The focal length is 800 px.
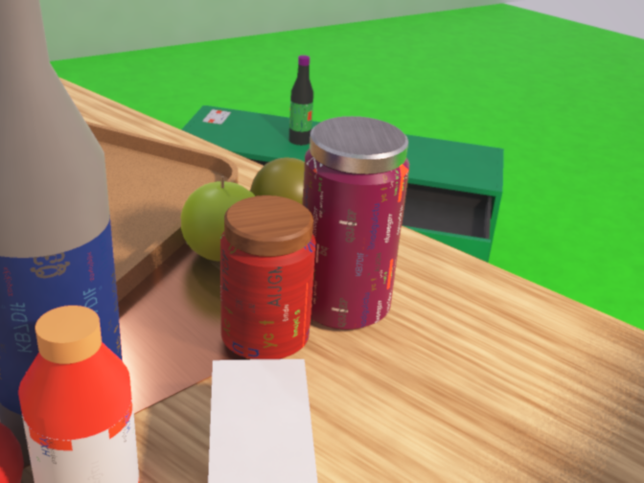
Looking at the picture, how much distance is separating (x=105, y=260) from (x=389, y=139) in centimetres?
22.0

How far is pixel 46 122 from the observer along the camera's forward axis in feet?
1.288

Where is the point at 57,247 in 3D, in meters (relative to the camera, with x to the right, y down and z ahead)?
(-0.134, 0.003, 0.413)

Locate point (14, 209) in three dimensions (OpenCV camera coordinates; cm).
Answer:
(-14.9, -1.6, 39.5)

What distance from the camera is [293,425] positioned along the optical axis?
18.70 inches

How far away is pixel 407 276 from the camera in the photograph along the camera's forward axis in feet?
2.257

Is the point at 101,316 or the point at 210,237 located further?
the point at 210,237

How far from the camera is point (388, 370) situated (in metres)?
0.583

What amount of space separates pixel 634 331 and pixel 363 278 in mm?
232

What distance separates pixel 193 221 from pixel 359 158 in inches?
6.98

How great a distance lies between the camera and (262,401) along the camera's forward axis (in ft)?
1.612

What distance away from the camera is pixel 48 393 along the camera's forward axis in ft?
1.316

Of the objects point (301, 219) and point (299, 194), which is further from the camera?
point (299, 194)

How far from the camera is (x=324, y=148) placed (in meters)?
0.549

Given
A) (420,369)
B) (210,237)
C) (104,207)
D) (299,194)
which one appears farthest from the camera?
(299,194)

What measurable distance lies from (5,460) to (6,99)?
0.193 metres

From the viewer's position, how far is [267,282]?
538 millimetres
